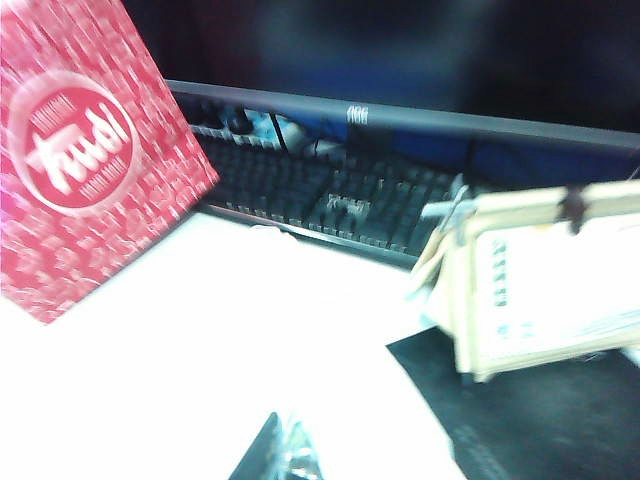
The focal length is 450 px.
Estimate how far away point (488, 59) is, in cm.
45.0
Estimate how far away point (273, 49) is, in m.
0.50
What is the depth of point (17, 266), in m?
0.40
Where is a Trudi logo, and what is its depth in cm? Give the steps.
Pixel: (74, 145)
Endpoints: (29, 80), (111, 203)
Span in the image = sqrt((111 - 29)**2 + (203 - 80)**2) = 148 px
Physical span ~ 12.9 cm
Depth = focal length * physical span / span in the image = 450 * 12.9 / 148 = 39.2 cm
